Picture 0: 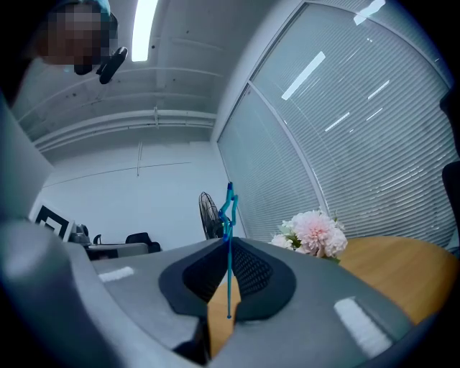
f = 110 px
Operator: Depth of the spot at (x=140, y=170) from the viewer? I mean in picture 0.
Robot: 1.48 meters.
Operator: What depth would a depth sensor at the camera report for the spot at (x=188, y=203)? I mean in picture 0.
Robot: 1.57 meters.
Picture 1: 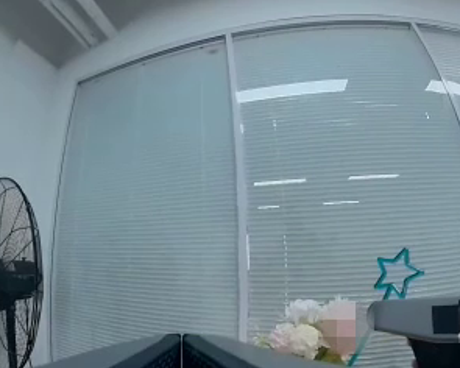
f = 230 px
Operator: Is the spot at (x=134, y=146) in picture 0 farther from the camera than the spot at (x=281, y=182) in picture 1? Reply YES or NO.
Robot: YES.
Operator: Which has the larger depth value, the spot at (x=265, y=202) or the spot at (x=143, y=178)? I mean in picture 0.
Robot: The spot at (x=143, y=178).
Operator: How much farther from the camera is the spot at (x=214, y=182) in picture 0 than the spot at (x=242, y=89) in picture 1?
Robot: 0.63 meters.
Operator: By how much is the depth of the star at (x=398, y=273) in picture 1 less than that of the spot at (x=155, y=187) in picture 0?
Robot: 0.64 meters.
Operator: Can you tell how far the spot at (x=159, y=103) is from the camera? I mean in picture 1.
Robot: 1.28 meters.
